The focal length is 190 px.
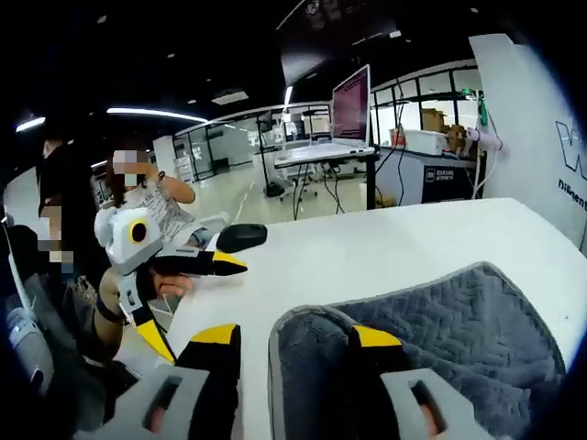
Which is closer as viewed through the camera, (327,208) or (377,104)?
(327,208)

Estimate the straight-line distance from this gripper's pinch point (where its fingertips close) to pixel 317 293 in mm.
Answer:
93

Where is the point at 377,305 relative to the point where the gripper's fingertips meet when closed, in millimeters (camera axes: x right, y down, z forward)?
(70, 14, 44)

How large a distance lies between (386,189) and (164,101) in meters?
4.50

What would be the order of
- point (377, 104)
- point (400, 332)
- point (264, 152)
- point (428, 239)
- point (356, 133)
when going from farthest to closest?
point (377, 104) > point (264, 152) > point (356, 133) > point (428, 239) > point (400, 332)

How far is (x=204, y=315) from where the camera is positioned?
202 mm

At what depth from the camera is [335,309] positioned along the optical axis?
177mm

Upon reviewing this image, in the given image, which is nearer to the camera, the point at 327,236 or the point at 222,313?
the point at 222,313

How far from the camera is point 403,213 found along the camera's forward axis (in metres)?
0.38

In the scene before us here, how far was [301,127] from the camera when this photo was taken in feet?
15.83

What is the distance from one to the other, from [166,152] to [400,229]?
5982mm

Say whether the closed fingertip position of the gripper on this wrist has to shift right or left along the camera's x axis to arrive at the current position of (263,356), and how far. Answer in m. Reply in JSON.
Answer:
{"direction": "left", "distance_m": 0.041}

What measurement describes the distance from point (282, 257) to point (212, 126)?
5.70 m

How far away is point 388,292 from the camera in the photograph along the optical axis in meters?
0.20

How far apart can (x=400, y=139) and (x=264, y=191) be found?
2.47m

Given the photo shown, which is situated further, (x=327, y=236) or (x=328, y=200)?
(x=328, y=200)

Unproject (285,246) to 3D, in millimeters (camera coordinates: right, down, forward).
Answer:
(-17, 17, 324)

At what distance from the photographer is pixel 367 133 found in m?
0.44

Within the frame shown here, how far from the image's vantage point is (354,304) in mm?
178

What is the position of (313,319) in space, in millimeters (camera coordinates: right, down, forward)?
(17, 80, 172)

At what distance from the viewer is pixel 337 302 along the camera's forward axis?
7.87 inches

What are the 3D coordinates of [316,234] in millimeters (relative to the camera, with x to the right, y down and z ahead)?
(38, -3, 348)

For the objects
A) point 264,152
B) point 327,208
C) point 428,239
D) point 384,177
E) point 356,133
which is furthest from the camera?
point 264,152

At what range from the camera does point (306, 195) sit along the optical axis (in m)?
3.04

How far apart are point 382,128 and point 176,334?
558.4cm

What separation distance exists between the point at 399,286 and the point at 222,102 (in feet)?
17.84

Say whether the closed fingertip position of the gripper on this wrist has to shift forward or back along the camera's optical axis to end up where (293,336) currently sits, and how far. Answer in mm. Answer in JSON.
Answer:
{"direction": "forward", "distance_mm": 31}
